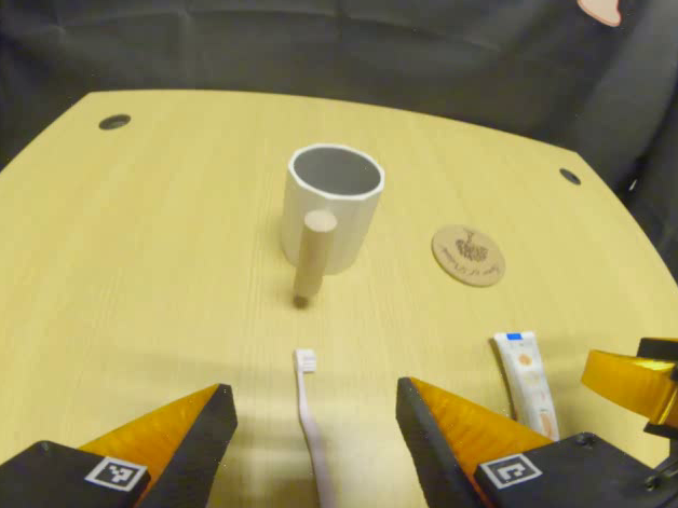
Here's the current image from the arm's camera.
> Camera-to-pixel (x=92, y=457) range? Reply in plain English.
The z-distance from the camera to pixel (x=92, y=457) is 6.2 cm.
> How far away does pixel (x=350, y=441) sit from the point where this was shot? Reply in plain English.
The z-distance from the camera to pixel (x=350, y=441) is 22.6 cm.
> Please identify which of pixel (x=173, y=214) and pixel (x=564, y=420) is nearest the camera. Reply in plain English.
Between pixel (x=564, y=420) and pixel (x=173, y=214), the nearer to the camera turns out to be pixel (x=564, y=420).
> Pixel (x=309, y=455) is how far from the camera? Reply in plain English.
Pixel (x=309, y=455) is at a depth of 21.4 cm.
> Estimate how far from the lens pixel (x=433, y=277) is. Reply in plain English.
The camera is separated from pixel (x=433, y=277) by 35.3 cm.
